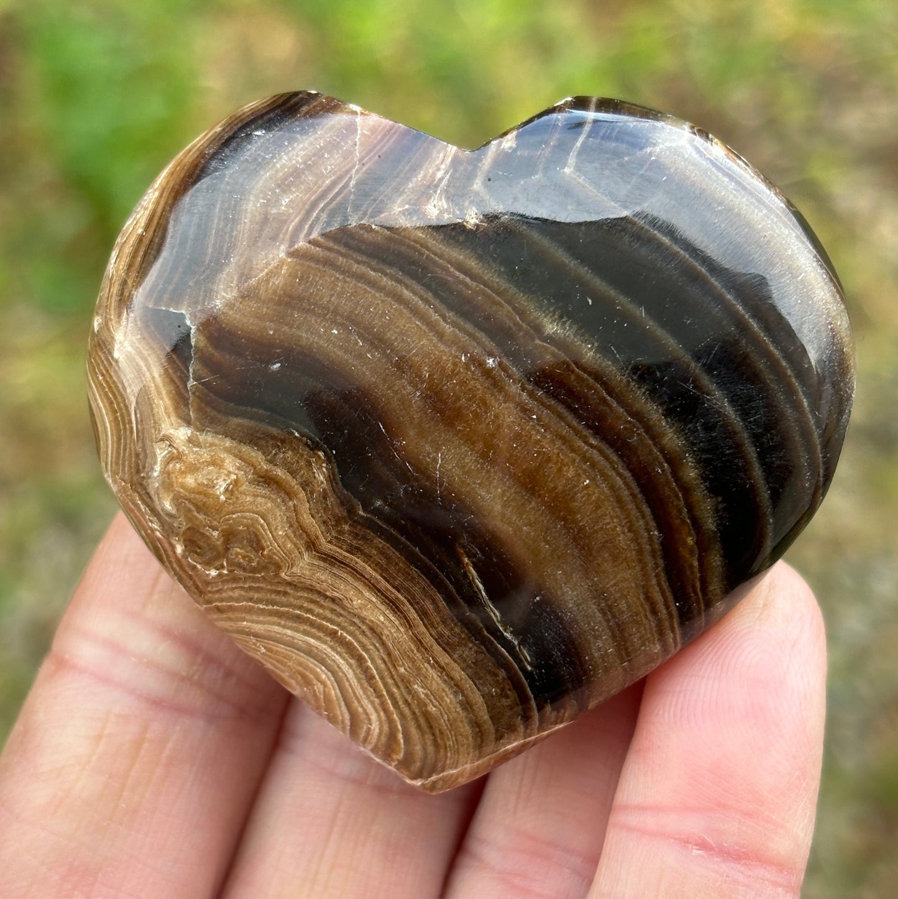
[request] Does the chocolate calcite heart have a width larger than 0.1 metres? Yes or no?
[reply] no
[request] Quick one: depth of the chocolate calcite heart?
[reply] approximately 0.121 metres
